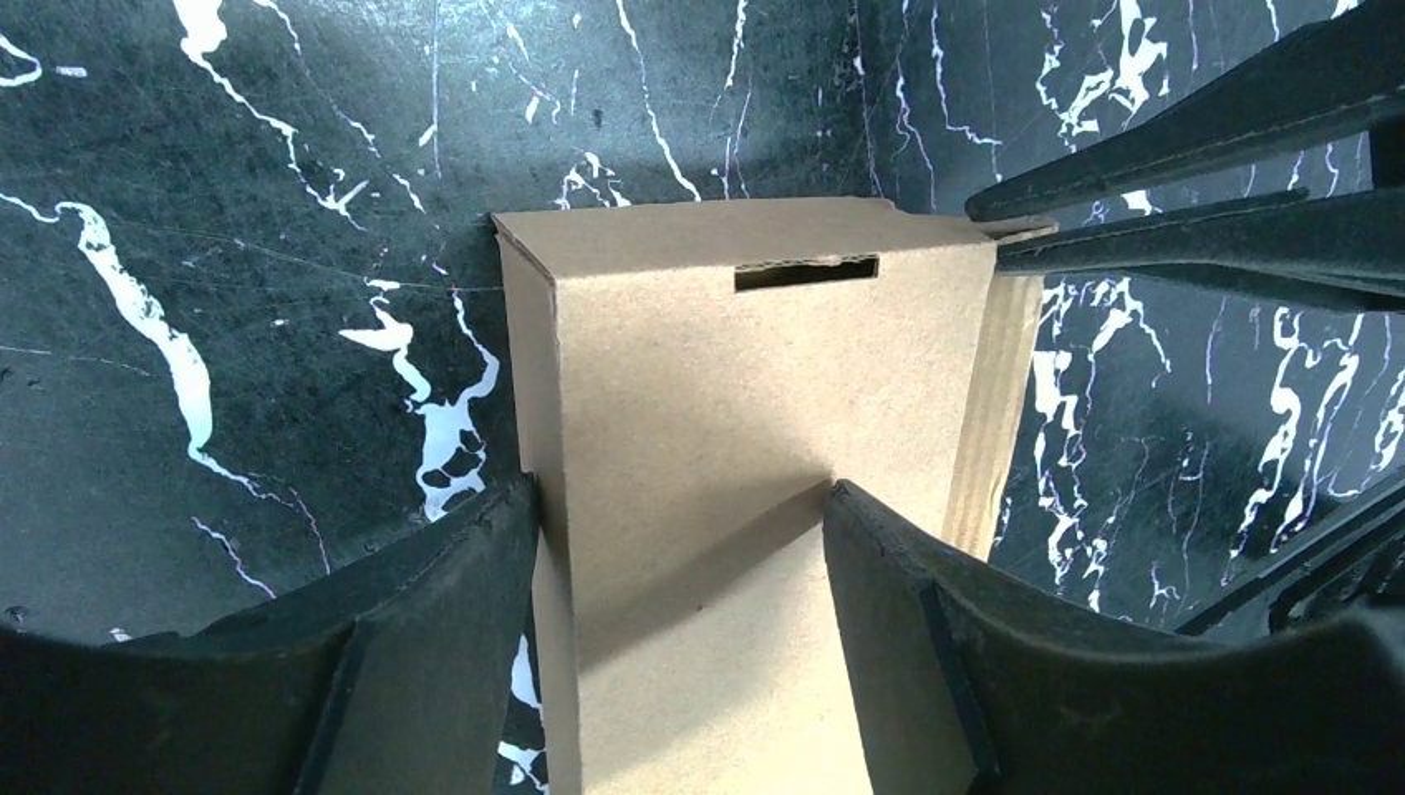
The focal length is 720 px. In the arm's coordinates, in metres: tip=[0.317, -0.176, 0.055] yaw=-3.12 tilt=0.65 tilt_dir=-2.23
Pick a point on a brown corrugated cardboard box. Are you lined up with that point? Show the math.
Brown corrugated cardboard box: at (724, 385)
Spot straight below the gripper: (678, 489)
Gap right in the picture ~ 0.003 m
Gap up in the picture ~ 0.028 m
Picture right, in the arm's axes = (cos(yaw), sin(yaw)) = (cos(-3.12), sin(-3.12)) = (-1.000, -0.022)
Picture up, in the arm's axes = (-sin(yaw), cos(yaw)) = (0.022, -1.000)
Move = gap right * picture right + gap up * picture up = 0.003 * (-1.000, -0.022) + 0.028 * (0.022, -1.000) = (-0.002, -0.028) m
Goal = tip + move = (0.317, -0.176) + (-0.002, -0.028) = (0.315, -0.204) m
Length of the move = sqrt((-0.002)**2 + (-0.028)**2) = 0.028 m
Lined up (within 0.02 m)? 0.028 >= 0.02, so no
